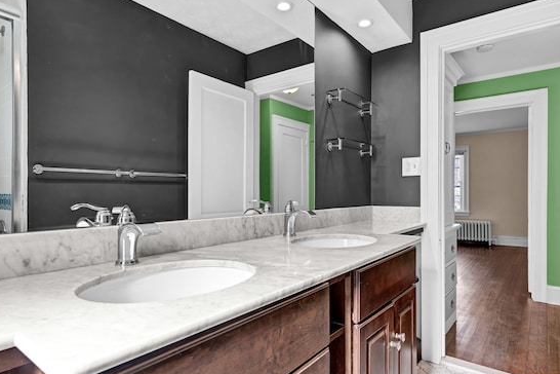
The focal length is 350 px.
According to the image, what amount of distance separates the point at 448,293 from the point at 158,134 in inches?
91.6

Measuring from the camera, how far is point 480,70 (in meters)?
3.55

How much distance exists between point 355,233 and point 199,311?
125 centimetres

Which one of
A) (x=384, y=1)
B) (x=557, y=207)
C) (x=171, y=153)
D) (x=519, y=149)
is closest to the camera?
(x=171, y=153)

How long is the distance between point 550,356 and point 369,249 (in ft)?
6.17

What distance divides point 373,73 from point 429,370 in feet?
6.44

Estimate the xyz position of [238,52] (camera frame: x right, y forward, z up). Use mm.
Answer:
(-171, 1460, 551)

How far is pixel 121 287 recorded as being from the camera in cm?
90

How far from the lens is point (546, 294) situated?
3.32m

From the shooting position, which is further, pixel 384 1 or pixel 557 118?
pixel 557 118

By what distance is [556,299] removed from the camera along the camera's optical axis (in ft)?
10.7

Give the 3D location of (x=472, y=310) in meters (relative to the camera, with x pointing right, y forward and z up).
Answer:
(1.69, 3.07, -1.08)

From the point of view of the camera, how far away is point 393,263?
52.1 inches

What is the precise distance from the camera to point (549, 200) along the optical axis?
11.0 feet

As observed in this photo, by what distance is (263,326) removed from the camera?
29.0 inches

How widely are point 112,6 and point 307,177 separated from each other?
1.17 meters

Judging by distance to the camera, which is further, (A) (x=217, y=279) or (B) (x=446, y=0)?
(B) (x=446, y=0)

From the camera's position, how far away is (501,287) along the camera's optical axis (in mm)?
3816

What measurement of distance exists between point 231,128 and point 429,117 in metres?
1.37

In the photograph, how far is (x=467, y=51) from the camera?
3103 mm

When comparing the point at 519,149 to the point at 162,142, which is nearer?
the point at 162,142

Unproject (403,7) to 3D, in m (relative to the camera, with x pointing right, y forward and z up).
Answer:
(0.77, 2.19, 1.11)

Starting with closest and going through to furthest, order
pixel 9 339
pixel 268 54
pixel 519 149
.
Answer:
pixel 9 339, pixel 268 54, pixel 519 149
